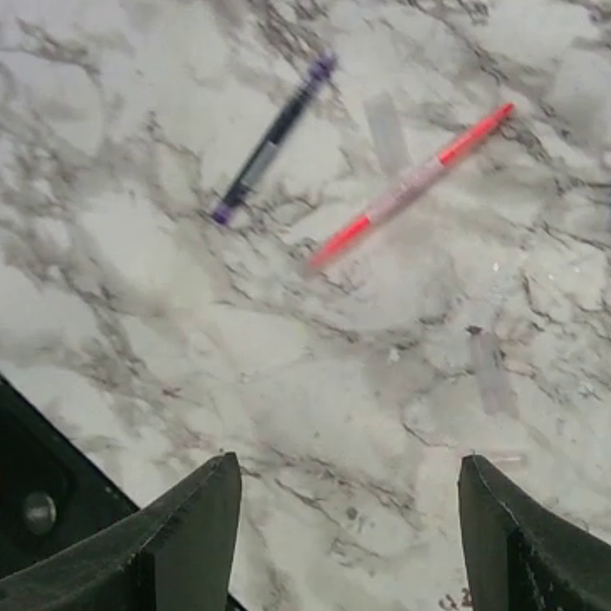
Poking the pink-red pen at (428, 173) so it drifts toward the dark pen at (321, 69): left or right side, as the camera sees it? Right.
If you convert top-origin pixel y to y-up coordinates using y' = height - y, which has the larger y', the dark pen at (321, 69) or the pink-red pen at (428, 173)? The dark pen.
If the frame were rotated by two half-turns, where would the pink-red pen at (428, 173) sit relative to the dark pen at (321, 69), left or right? Right.
